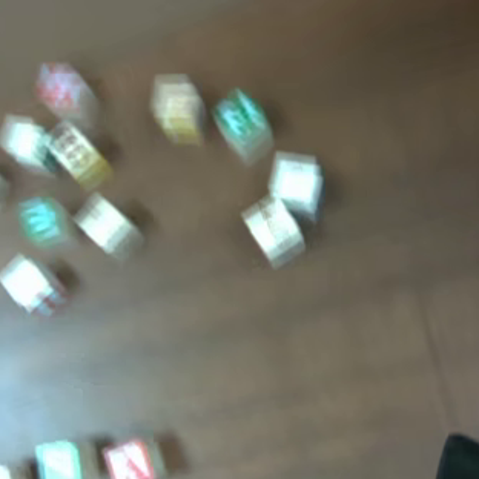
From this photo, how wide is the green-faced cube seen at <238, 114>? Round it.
~3 cm
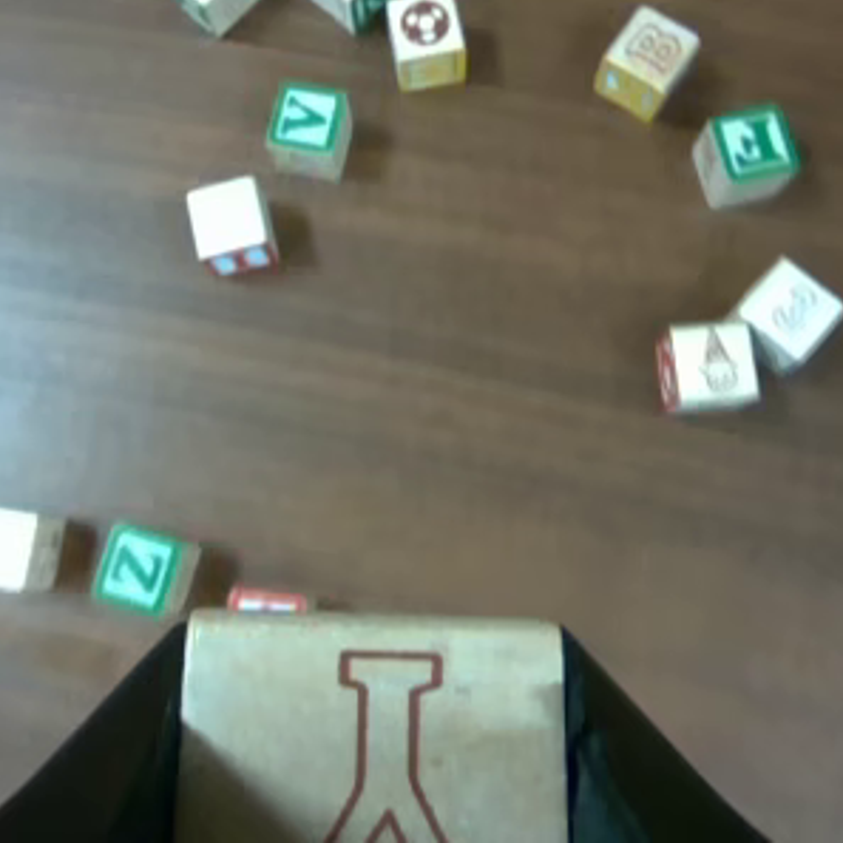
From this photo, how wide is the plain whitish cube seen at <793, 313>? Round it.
~3 cm
